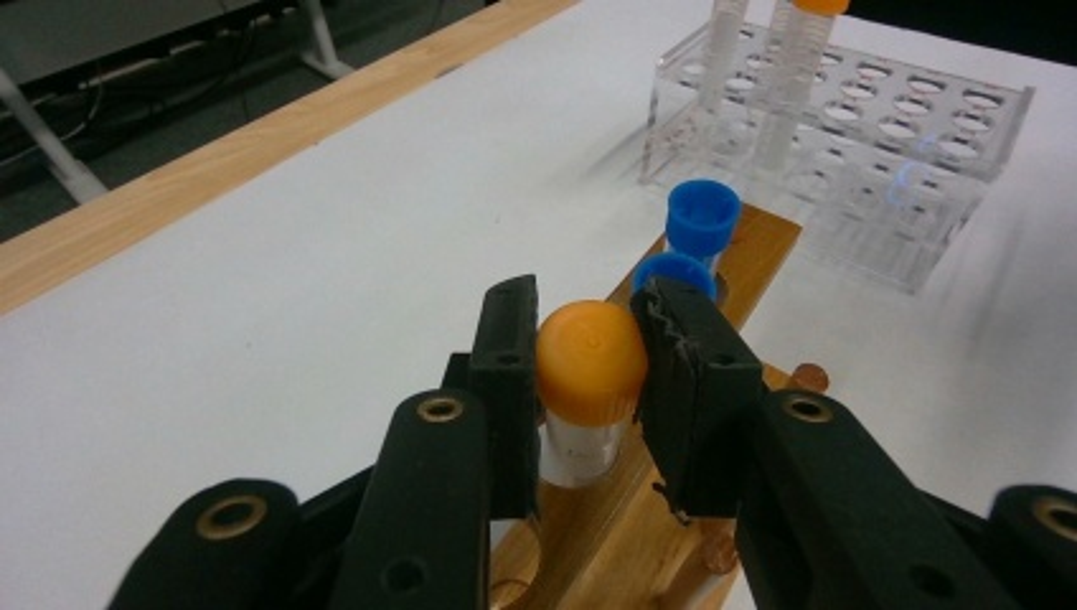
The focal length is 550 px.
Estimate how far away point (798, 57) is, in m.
0.24
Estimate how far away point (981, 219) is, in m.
0.30
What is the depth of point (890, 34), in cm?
44.5
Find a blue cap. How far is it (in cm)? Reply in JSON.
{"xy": [704, 202], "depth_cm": 13.0}
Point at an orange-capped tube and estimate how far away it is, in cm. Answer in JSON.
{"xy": [588, 346], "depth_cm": 8.4}
